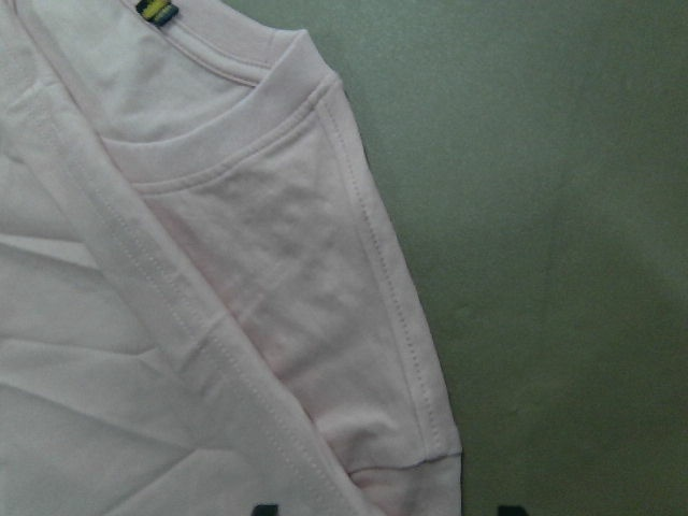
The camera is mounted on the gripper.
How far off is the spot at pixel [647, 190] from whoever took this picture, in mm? 156 millimetres
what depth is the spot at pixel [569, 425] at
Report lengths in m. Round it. 0.16 metres
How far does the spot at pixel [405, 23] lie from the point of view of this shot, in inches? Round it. 7 inches
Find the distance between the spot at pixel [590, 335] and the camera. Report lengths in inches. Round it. 6 inches
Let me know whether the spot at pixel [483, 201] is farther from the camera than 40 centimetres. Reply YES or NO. NO
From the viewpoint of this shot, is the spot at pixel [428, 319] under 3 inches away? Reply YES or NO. NO
